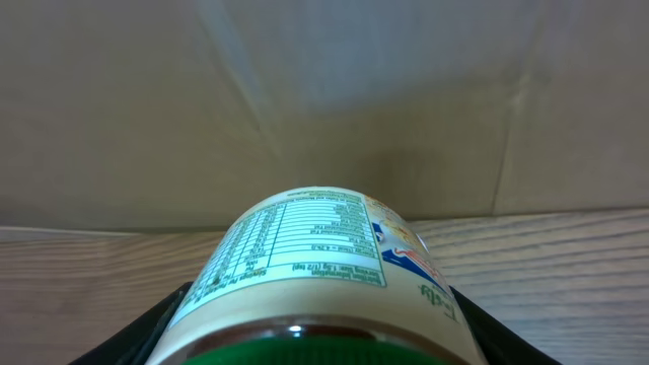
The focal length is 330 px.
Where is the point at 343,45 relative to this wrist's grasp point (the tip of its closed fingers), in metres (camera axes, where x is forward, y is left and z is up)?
(0.064, -0.011, 0.101)

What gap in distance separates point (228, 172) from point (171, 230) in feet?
0.443

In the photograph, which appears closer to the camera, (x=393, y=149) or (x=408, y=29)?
(x=408, y=29)

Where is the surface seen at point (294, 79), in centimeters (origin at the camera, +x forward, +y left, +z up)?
(17.7, 1.5, 5.5)

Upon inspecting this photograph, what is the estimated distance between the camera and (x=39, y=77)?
19.7 cm

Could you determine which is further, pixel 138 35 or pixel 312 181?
pixel 312 181

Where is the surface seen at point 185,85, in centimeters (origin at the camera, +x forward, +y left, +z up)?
(19.0, 7.9, 5.5)

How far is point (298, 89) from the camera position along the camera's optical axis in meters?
0.183

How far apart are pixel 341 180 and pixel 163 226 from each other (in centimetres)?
20.7

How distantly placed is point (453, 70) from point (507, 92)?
3.2 cm

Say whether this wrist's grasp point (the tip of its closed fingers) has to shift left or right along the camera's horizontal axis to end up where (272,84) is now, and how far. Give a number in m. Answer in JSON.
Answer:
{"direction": "left", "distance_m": 0.027}

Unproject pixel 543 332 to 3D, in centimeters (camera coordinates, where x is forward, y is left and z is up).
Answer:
(20.0, -13.6, -9.3)

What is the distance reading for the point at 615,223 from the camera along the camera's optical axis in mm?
225

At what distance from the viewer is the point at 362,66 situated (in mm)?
166

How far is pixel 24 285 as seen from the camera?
0.353m

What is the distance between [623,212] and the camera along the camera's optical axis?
0.228 m

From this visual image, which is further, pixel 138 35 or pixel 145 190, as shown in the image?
pixel 145 190

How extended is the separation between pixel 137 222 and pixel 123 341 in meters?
0.318

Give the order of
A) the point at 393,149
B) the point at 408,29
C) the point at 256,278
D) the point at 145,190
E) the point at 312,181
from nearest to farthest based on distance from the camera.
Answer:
the point at 256,278 < the point at 408,29 < the point at 393,149 < the point at 312,181 < the point at 145,190

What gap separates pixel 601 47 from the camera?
0.143 meters

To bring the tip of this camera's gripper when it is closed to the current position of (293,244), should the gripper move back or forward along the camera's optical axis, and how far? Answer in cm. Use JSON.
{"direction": "back", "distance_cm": 2.3}

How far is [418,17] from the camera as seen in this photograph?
0.144 metres

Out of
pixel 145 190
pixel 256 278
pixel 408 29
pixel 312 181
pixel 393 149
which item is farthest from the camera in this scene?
pixel 145 190

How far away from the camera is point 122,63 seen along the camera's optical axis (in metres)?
0.181

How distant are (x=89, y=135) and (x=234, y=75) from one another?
0.135 metres

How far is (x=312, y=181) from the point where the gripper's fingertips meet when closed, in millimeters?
155

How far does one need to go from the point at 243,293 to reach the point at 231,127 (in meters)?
0.167
